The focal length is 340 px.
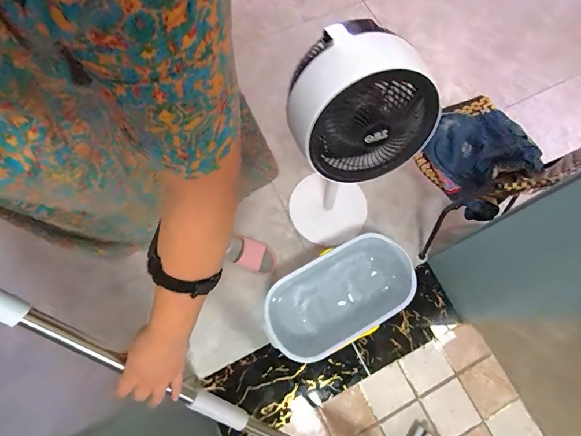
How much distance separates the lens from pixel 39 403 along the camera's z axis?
1.65 meters

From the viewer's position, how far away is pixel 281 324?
1137mm

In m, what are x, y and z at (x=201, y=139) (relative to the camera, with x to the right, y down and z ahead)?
(-0.068, -0.061, 0.263)

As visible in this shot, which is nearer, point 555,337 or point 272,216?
point 555,337

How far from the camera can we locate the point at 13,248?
112.4 cm

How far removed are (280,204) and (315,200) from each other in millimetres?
134

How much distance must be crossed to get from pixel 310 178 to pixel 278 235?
9.49 inches

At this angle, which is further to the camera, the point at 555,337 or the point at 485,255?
the point at 485,255

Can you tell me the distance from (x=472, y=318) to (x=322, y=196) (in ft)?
2.14

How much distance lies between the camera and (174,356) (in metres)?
0.48

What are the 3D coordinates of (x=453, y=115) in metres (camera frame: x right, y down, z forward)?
(0.477, -0.298, 0.959)

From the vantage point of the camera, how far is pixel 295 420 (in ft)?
3.45

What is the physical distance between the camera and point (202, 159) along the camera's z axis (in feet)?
0.91

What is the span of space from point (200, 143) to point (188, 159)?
18 millimetres

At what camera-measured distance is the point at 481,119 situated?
3.177ft

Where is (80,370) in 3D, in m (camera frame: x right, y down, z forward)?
(-1.065, 0.779, 1.802)

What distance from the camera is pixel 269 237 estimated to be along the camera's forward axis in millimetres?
1256

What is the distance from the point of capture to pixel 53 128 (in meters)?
0.32

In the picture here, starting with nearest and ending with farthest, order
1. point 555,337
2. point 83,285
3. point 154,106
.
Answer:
point 154,106 → point 555,337 → point 83,285

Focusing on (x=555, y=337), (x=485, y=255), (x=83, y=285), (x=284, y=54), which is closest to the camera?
(x=555, y=337)

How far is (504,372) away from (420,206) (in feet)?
2.04

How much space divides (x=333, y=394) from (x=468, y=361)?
1.525 ft

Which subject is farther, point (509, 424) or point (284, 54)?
point (284, 54)
